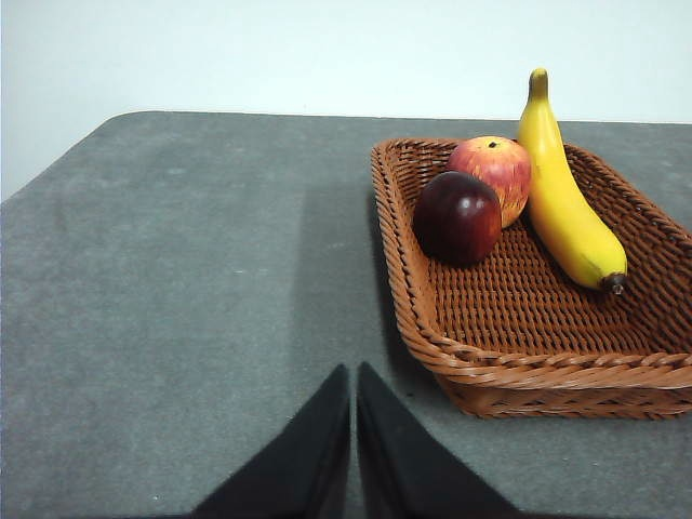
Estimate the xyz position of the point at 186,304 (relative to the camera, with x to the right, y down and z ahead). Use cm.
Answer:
(-11.1, 2.9, 32.6)

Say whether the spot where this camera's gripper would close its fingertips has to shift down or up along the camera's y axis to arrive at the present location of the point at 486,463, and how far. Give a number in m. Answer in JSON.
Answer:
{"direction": "down", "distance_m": 0.068}

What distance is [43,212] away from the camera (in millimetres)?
422

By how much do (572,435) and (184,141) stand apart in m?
0.52

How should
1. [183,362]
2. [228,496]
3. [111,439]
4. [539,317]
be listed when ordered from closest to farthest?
[228,496], [111,439], [183,362], [539,317]

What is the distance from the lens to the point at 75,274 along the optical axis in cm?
35.0

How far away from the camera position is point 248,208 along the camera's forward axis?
44.7 cm

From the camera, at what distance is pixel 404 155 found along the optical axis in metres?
0.44

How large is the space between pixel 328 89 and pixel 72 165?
0.33m

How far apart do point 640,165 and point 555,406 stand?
1.460ft

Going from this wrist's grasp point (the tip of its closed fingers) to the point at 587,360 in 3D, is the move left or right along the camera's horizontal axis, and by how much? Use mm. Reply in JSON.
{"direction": "right", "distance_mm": 98}

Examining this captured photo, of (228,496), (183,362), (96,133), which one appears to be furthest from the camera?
(96,133)

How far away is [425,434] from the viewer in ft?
0.29

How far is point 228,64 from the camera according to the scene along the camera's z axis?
64.3cm

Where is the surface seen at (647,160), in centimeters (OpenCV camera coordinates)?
(35.1, -12.0, 59.2)

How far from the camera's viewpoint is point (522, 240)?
1.297 ft

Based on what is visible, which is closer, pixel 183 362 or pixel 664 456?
pixel 664 456

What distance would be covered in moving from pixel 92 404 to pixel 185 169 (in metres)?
0.31

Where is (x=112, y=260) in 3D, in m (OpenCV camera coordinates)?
(-0.179, 0.000, 0.367)

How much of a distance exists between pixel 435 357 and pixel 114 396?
17.2cm

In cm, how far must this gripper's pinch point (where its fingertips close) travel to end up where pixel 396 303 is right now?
12.0

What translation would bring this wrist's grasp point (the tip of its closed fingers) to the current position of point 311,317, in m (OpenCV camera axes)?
(-0.029, 0.008, 0.198)

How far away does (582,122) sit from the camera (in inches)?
28.01

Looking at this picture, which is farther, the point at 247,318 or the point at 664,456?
the point at 247,318

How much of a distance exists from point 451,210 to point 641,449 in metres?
0.17

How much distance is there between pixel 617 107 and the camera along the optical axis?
0.71 metres

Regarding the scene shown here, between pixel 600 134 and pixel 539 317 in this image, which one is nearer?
pixel 539 317
